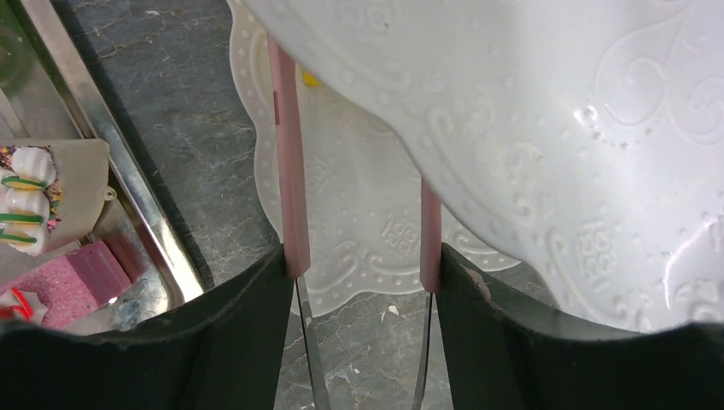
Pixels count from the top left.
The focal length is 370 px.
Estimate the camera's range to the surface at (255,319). 9.7 cm
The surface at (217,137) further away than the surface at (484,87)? yes
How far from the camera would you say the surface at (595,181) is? 8.5 cm
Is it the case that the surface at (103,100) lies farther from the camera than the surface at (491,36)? yes
